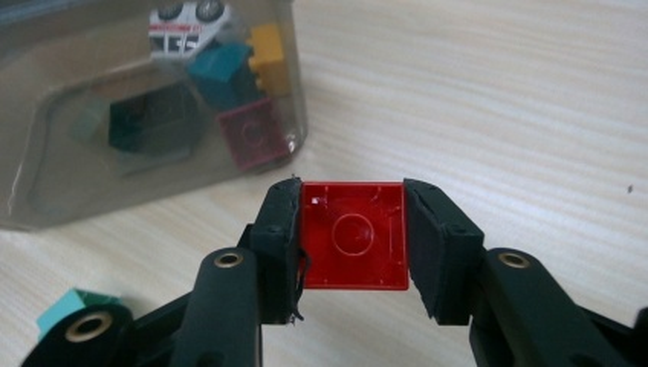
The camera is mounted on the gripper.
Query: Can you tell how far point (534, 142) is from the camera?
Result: Around 7.4 inches
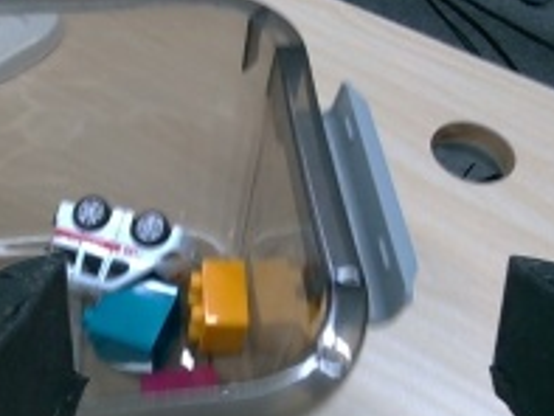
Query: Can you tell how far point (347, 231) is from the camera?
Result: Around 6.7 inches
